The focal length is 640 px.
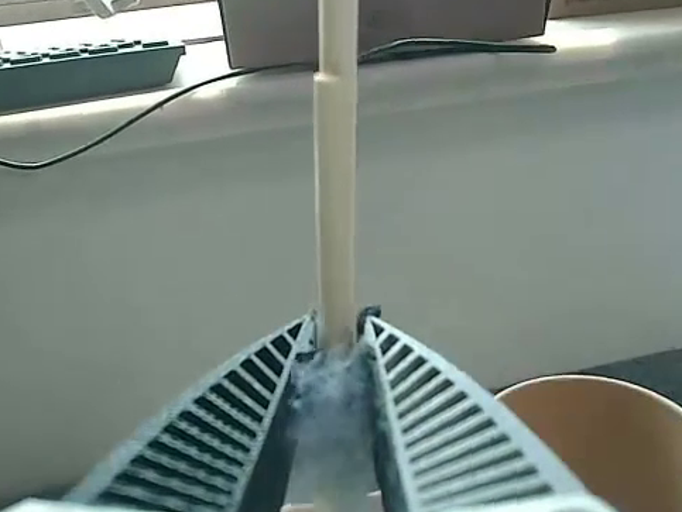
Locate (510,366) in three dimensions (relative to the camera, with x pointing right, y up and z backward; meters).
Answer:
(0.138, -0.090, -0.526)

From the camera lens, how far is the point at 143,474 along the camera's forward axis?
0.092m

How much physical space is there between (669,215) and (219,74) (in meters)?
0.355

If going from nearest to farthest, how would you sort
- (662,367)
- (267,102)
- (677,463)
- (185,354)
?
(677,463) < (267,102) < (185,354) < (662,367)

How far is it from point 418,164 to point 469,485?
36.2 centimetres

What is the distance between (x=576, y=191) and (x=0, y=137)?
37.9cm

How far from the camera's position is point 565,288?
0.504 m

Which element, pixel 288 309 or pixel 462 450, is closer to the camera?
pixel 462 450

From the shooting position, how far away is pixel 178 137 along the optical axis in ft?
1.223

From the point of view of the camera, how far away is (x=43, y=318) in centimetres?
43.2

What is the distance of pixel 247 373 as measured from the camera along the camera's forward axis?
11.9 centimetres

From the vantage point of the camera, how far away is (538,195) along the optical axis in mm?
464

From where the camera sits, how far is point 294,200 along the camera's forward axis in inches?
16.95

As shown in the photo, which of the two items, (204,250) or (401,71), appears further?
(204,250)

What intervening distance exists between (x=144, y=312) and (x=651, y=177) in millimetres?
382

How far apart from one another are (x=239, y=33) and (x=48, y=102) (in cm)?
11.5

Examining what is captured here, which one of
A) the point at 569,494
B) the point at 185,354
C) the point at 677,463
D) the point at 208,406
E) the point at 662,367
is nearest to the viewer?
the point at 569,494

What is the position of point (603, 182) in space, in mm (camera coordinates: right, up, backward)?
(193, 54, -470)

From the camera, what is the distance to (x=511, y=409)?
22.8 centimetres

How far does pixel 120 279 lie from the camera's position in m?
0.431

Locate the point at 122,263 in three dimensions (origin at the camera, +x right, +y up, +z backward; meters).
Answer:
(-0.146, -0.005, -0.426)

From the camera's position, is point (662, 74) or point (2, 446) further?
point (2, 446)
